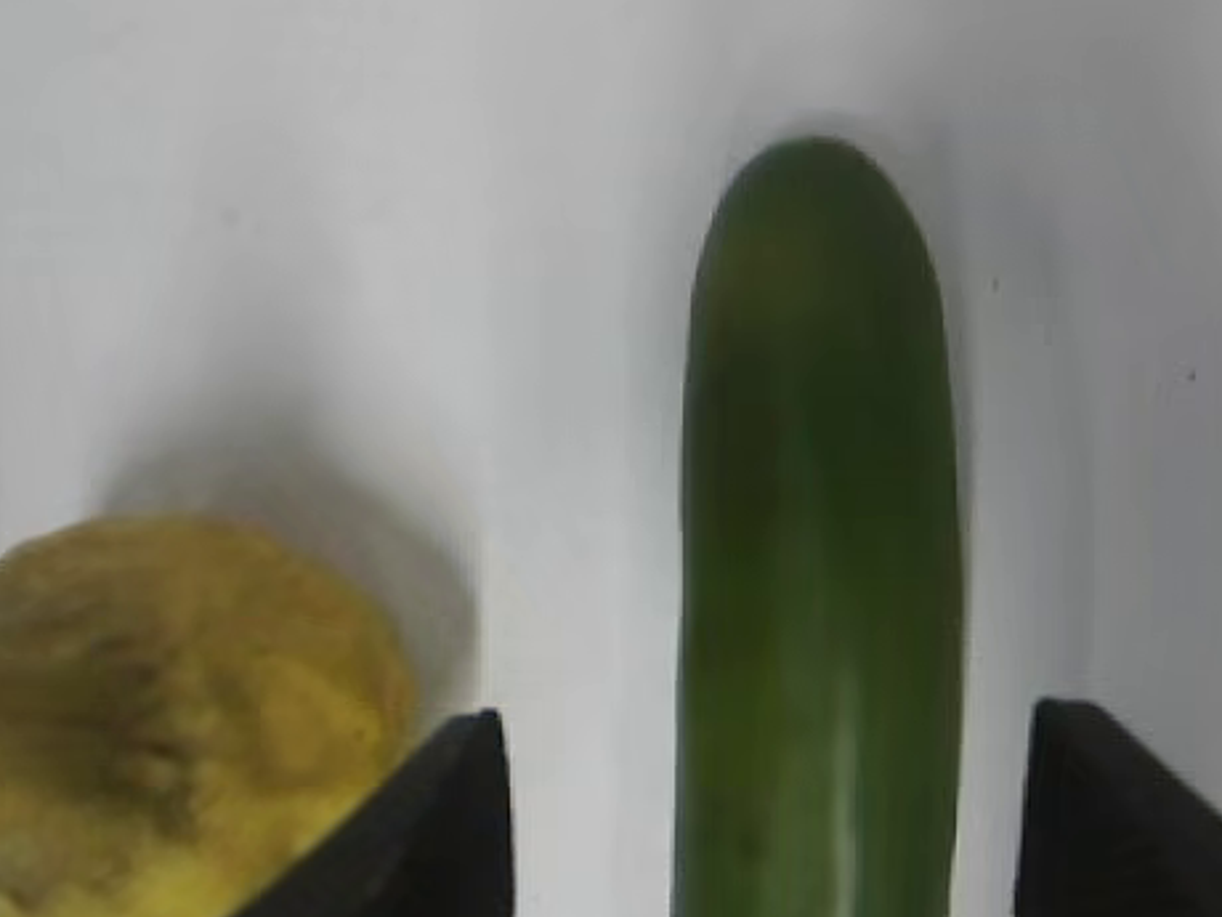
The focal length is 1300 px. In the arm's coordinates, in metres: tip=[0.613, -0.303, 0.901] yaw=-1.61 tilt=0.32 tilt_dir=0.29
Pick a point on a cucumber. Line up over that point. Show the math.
Cucumber: at (819, 602)
Spot straight below the gripper: (802, 654)
Offset right in the picture ≈ 0.003 m
Offset up in the picture ≈ 0.008 m
Picture right, in the arm's axes = (cos(yaw), sin(yaw)) = (cos(-1.61), sin(-1.61)) = (-0.039, -0.999)
Picture up, in the arm's axes = (-sin(yaw), cos(yaw)) = (0.999, -0.039)
Move = offset right × picture right + offset up × picture up = 0.003 × (-0.039, -0.999) + 0.008 × (0.999, -0.039) = (0.008, -0.003) m
Target = tip + move = (0.613, -0.303) + (0.008, -0.003) = (0.621, -0.306) m
Distance to move = √(0.008² + (-0.003)²) = 0.009 m
Lined up before moving (within 0.02 m)? 0.009 < 0.02, so yes
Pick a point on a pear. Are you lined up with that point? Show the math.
Pear: at (176, 724)
Spot straight below the gripper: (802, 654)
Offset right in the picture ≈ -0.082 m
Offset up in the picture ≈ -0.006 m
Picture right, in the arm's axes = (cos(yaw), sin(yaw)) = (cos(-1.61), sin(-1.61)) = (-0.039, -0.999)
Picture up, in the arm's axes = (-sin(yaw), cos(yaw)) = (0.999, -0.039)
Move = offset right × picture right + offset up × picture up = -0.082 × (-0.039, -0.999) + (-0.006) × (0.999, -0.039) = (-0.003, 0.082) m
Target = tip + move = (0.613, -0.303) + (-0.003, 0.082) = (0.610, -0.221) m
Distance to move = √((-0.003)² + 0.082²) = 0.082 m
Lined up (within 0.02 m)? 0.082 ≥ 0.02, so no
